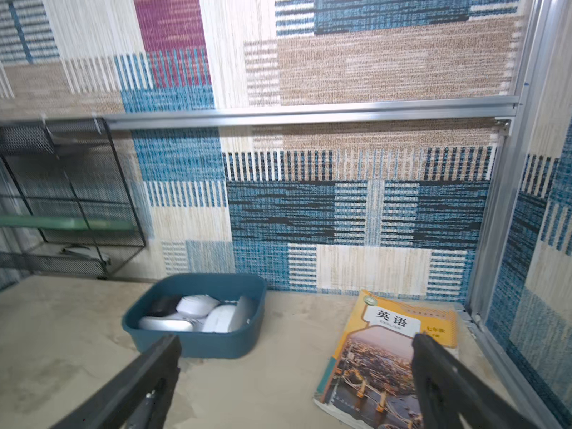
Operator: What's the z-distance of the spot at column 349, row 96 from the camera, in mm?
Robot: Around 462 mm
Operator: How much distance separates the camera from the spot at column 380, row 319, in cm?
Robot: Around 47.1 cm
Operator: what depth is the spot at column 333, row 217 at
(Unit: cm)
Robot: Around 54.9 cm
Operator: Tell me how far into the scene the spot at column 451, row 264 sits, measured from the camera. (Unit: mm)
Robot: Around 522 mm
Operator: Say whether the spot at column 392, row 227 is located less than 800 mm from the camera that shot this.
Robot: Yes
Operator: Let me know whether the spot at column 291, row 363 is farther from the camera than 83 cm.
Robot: No
